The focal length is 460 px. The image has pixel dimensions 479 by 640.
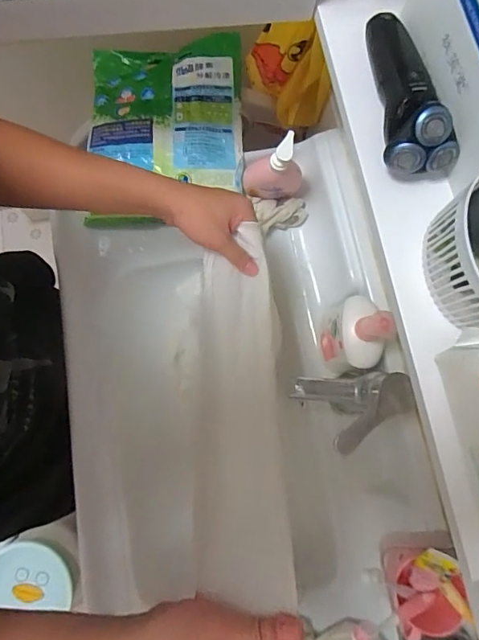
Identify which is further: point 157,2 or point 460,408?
point 157,2

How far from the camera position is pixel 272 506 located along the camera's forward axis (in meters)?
0.432

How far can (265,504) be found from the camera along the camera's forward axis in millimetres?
436

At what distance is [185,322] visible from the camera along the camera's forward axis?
0.793 meters

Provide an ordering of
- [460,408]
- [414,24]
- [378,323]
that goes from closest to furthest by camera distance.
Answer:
[460,408] < [414,24] < [378,323]

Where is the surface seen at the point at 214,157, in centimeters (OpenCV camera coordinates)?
(-3.9, -25.6, 69.7)

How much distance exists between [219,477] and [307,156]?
505mm

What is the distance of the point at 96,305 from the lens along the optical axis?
0.774m

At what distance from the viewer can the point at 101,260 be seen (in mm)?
747

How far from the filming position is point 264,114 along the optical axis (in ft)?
2.583

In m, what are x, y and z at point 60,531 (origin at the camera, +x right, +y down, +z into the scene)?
(-0.435, 0.501, 1.168)

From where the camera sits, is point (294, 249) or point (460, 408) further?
point (294, 249)

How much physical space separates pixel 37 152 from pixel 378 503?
629mm

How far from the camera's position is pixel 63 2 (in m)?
0.375

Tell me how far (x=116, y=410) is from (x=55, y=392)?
0.170m

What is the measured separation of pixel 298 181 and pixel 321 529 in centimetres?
51.8

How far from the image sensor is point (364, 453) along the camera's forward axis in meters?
0.710

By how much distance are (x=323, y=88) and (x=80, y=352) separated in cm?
59.7

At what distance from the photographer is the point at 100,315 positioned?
78.0 cm

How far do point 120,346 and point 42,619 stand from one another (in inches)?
17.56

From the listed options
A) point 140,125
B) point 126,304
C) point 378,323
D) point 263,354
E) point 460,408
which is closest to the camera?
point 460,408

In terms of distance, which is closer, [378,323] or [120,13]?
[120,13]

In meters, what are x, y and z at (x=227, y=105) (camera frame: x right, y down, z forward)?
(-0.019, -0.344, 0.699)
